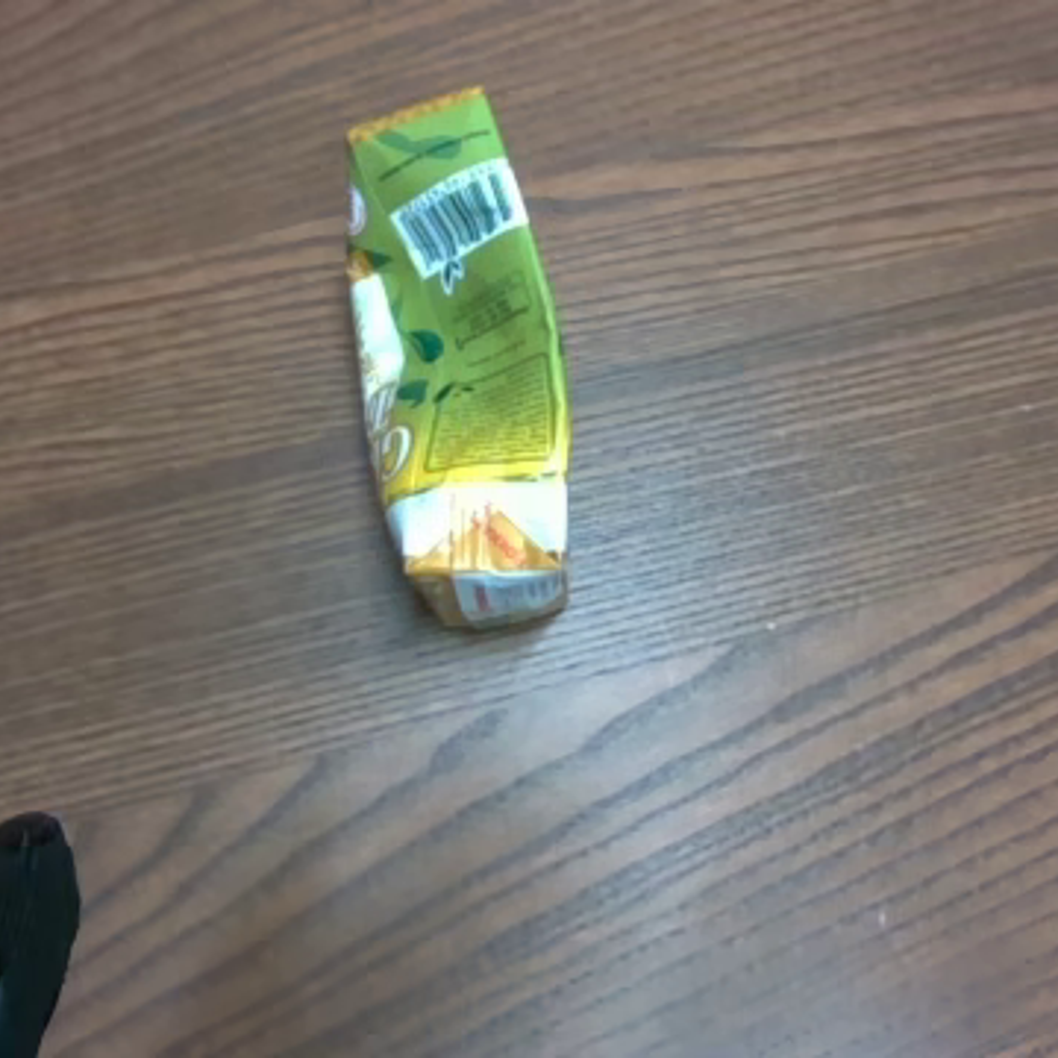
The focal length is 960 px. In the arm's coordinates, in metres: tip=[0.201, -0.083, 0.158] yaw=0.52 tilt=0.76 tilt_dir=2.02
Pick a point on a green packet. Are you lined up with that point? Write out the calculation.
Green packet: pixel (454, 310)
Going straight down, the gripper lands at: (515, 844)
Offset right in the image ≈ -0.019 m
Offset up in the image ≈ 0.128 m
Image right, in the arm's axes = (cos(yaw), sin(yaw)) = (cos(0.52), sin(0.52)) = (0.868, 0.497)
Image up, in the arm's axes = (-sin(yaw), cos(yaw)) = (-0.497, 0.868)
Move = offset right * image right + offset up * image up = -0.019 * (0.868, 0.497) + 0.128 * (-0.497, 0.868) = (-0.080, 0.102) m
New position = tip + move = (0.201, -0.083) + (-0.080, 0.102) = (0.121, 0.019) m
Distance to move = sqrt((-0.080)^2 + 0.102^2) = 0.130 m
Lined up (within 0.02 m)? 0.130 >= 0.02, so no
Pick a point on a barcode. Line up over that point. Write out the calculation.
Barcode: pixel (468, 207)
Going straight down, the gripper lands at: (515, 844)
Offset right in the image ≈ -0.016 m
Offset up in the image ≈ 0.152 m
Image right, in the arm's axes = (cos(yaw), sin(yaw)) = (cos(0.52), sin(0.52)) = (0.868, 0.497)
Image up, in the arm's axes = (-sin(yaw), cos(yaw)) = (-0.497, 0.868)
Move = offset right * image right + offset up * image up = -0.016 * (0.868, 0.497) + 0.152 * (-0.497, 0.868) = (-0.089, 0.124) m
New position = tip + move = (0.201, -0.083) + (-0.089, 0.124) = (0.112, 0.041) m
Distance to move = sqrt((-0.089)^2 + 0.124^2) = 0.153 m
Lined up already (within 0.02 m)? 0.153 >= 0.02, so no
